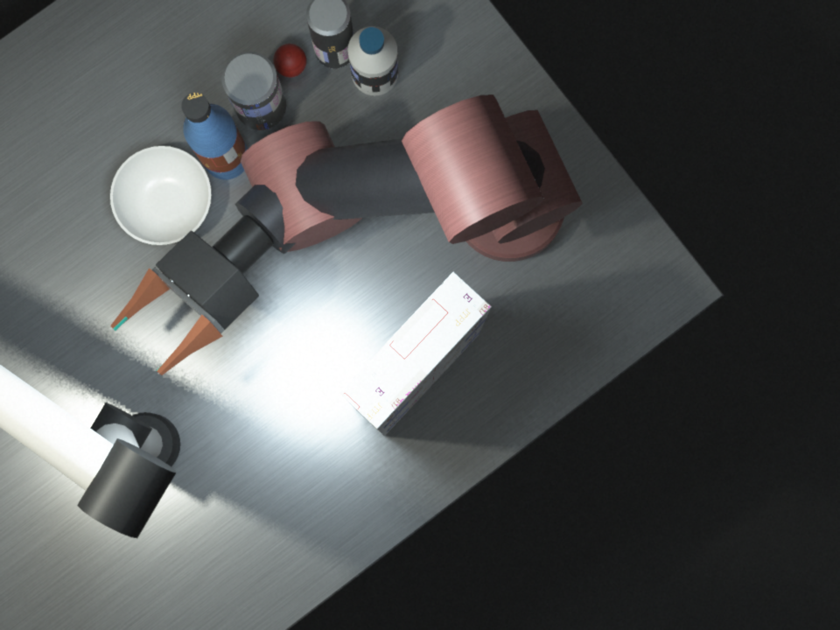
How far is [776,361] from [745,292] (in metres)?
0.134

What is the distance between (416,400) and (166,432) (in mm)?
309

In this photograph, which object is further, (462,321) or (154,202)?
(154,202)

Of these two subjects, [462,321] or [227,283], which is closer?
[462,321]

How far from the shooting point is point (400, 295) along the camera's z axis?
5.298 ft

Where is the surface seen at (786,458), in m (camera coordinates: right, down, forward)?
(0.646, 0.252, 2.244)

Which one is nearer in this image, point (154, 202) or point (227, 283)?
point (227, 283)

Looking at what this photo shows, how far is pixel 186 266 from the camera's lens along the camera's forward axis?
4.740 ft

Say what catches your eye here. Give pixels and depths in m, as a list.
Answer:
- can (254, 90): 1.521 m
- bowl (160, 195): 1.626 m

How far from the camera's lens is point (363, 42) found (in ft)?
4.991

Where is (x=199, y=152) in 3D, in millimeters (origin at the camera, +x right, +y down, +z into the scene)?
(-260, -191, 1502)

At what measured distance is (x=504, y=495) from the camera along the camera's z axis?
7.331 ft

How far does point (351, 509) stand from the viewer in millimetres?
1582

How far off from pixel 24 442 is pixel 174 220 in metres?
0.538

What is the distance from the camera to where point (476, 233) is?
132.3 cm

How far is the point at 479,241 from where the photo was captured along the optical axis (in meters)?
1.588

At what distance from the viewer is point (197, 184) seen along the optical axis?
1.616m

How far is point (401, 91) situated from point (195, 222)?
0.314m
